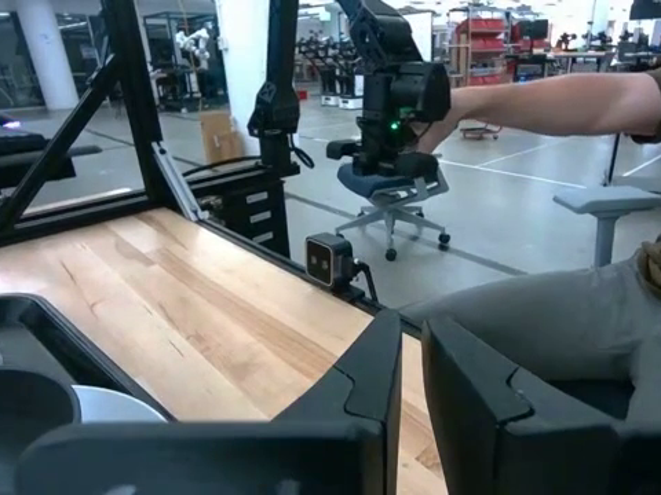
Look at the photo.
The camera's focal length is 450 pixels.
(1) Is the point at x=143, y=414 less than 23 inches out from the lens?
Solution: yes
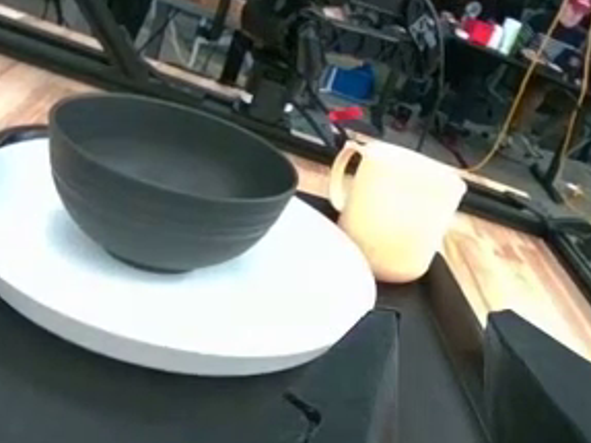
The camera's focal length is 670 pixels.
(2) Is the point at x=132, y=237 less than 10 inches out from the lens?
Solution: no
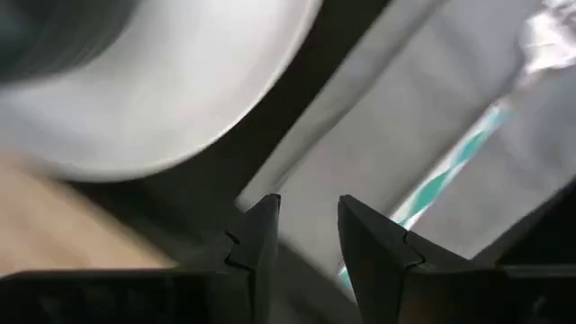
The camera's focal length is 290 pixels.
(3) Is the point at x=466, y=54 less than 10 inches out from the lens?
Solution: yes
